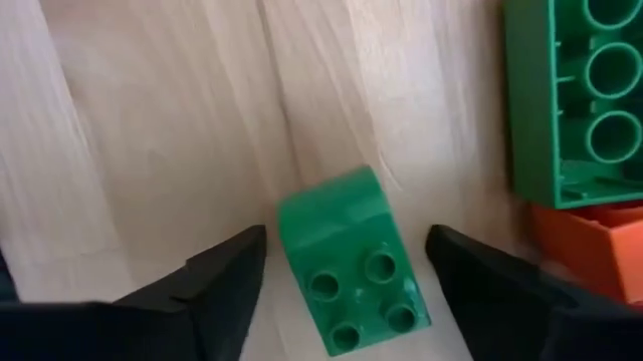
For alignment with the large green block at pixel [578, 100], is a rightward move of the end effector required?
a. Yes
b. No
a. Yes
